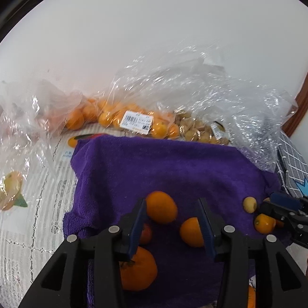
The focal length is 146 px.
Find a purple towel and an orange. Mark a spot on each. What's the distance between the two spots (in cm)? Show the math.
Purple towel: at (173, 170), depth: about 22.2 cm
Orange: at (161, 207), depth: about 13.9 cm
Difference across the image: about 3.5 cm
Depth difference = 22.2 - 13.9 = 8.3 cm
Straight-line distance = sqrt(difference across the image^2 + depth difference^2) = sqrt(3.5^2 + 8.3^2) = 9.0 cm
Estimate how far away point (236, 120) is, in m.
0.294
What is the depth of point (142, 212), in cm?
9.9
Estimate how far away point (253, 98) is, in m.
0.242
